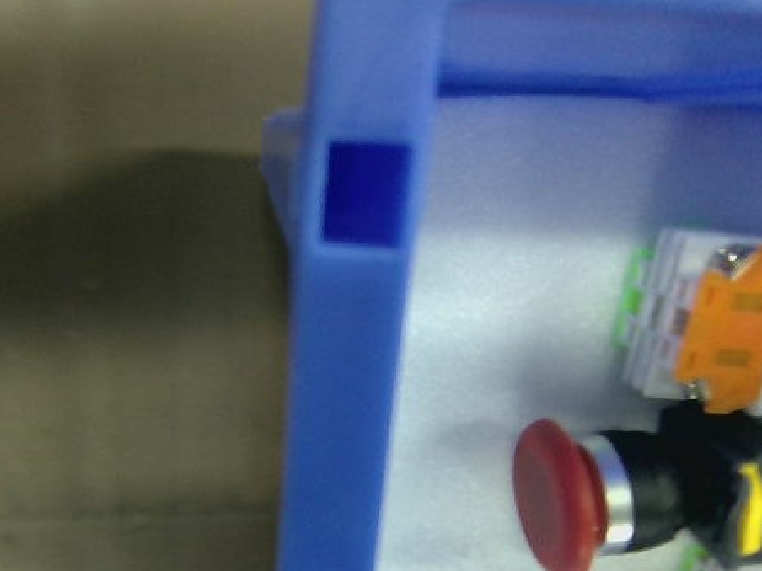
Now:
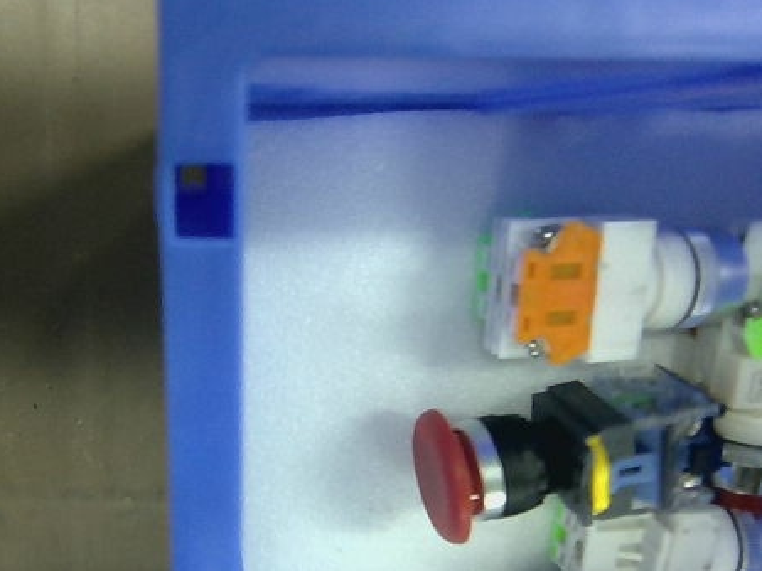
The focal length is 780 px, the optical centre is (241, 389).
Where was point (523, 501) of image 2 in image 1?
moved
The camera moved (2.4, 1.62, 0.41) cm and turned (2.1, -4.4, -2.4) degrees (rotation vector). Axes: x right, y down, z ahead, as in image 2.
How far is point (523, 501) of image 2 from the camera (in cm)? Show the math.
Match in image 1: it moved, so can't triangulate
Depth: about 20.9 cm
